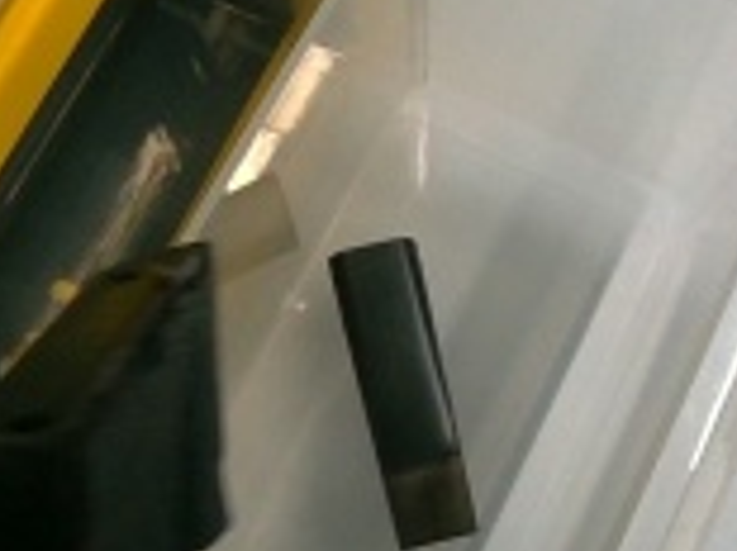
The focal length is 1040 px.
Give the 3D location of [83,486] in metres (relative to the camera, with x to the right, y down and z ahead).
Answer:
(-0.019, 0.014, 0.072)

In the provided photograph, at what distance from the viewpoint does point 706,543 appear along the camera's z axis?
0.222m

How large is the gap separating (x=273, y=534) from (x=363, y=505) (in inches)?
0.82

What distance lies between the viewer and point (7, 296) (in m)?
0.232

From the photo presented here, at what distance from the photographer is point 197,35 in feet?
0.791

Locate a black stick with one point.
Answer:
[401,391]

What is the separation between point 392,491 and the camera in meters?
0.201

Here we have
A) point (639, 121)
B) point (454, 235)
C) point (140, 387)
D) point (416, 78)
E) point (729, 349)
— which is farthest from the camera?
point (454, 235)

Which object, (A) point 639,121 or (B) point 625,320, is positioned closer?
(A) point 639,121

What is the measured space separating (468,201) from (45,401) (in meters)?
0.179

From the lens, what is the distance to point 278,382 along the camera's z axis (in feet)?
0.783

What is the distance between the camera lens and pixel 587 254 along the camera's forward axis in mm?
241

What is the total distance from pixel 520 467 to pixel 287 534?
0.054 meters

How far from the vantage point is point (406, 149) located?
251 millimetres

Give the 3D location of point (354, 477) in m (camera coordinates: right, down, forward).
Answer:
(-0.003, 0.045, 0.232)

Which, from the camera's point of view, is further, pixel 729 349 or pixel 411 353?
pixel 411 353

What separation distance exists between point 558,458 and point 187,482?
15.1 centimetres

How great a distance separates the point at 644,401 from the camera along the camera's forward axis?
231 mm
